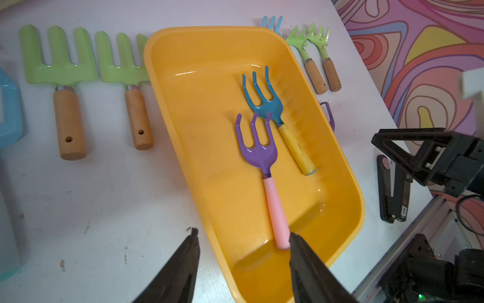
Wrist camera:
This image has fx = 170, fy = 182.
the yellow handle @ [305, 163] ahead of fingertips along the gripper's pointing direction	20.7 cm
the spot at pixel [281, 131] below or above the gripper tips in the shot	above
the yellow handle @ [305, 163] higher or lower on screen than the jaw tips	higher
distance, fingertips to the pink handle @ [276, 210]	18.7 cm
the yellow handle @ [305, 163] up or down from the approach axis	down
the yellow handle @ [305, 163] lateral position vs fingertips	11.7 cm right
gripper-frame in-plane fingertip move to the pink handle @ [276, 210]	5.5 cm right, 11.5 cm down
